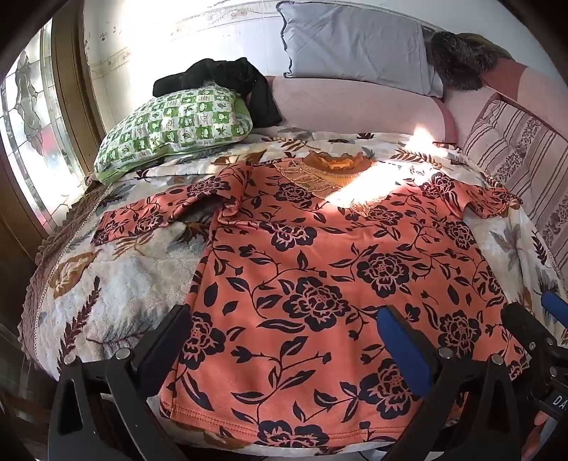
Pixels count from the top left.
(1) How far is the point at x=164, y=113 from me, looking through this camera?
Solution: about 45 centimetres
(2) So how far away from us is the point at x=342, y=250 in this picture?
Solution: about 30 centimetres
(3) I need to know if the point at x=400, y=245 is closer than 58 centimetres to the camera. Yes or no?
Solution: yes
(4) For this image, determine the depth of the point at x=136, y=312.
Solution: about 23 centimetres
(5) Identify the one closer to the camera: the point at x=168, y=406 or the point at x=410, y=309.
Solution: the point at x=168, y=406
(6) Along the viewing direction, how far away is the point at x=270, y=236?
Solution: about 31 centimetres
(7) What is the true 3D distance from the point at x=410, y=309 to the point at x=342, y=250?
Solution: about 12 centimetres
